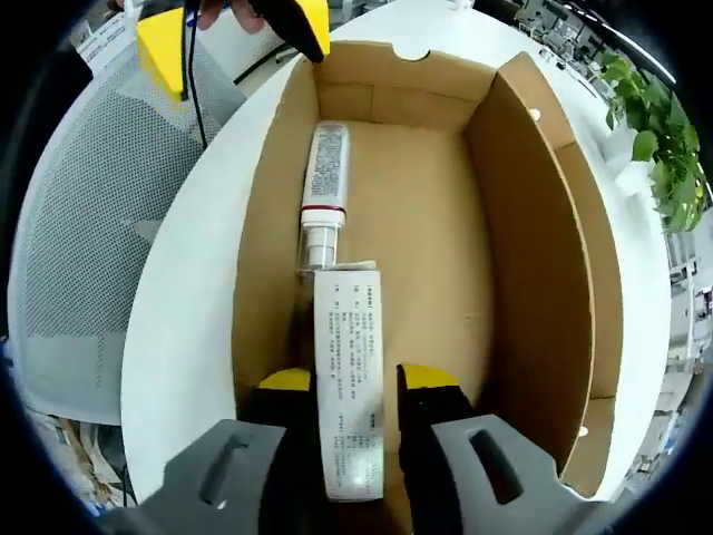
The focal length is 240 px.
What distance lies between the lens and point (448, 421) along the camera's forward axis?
0.058 meters

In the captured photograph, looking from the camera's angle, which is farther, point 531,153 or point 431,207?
point 431,207

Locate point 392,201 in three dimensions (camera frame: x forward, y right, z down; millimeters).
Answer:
(173, 27, -48)

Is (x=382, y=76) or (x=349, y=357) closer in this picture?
(x=349, y=357)

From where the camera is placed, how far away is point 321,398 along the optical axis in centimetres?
8.3

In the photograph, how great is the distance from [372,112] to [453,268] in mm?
153

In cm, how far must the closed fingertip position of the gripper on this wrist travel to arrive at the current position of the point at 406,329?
3.3

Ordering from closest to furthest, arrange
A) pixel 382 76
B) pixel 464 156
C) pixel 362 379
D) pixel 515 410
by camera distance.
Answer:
pixel 362 379 < pixel 515 410 < pixel 382 76 < pixel 464 156

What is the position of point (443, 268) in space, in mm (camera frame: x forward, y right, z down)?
(162, 62, 3)

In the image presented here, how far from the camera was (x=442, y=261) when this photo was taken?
0.535 ft

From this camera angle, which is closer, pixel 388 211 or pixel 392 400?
pixel 392 400

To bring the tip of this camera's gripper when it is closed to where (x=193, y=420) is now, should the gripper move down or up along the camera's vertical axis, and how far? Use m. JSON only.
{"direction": "down", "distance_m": 0.075}

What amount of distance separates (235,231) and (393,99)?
17.2cm

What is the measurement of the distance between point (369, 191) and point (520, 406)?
192 mm

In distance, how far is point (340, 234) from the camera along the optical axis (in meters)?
0.146

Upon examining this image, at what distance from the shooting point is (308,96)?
136mm

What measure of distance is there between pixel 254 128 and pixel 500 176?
0.232 meters

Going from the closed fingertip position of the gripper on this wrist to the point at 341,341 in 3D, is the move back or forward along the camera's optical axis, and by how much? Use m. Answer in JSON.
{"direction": "back", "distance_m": 0.037}

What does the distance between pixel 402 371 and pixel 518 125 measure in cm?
17.7

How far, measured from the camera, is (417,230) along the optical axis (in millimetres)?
168

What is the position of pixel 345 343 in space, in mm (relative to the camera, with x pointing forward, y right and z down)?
(90, -5, 32)

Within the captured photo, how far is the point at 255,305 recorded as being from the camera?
86 millimetres

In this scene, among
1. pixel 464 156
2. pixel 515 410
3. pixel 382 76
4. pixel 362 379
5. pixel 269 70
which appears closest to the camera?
pixel 362 379

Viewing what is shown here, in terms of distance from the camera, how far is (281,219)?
0.371 feet

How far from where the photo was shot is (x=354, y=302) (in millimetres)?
94

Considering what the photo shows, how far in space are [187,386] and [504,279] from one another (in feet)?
0.859

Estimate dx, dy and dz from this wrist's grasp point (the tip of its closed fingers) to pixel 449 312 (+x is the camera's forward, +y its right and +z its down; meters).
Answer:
(0.026, 0.053, -0.021)
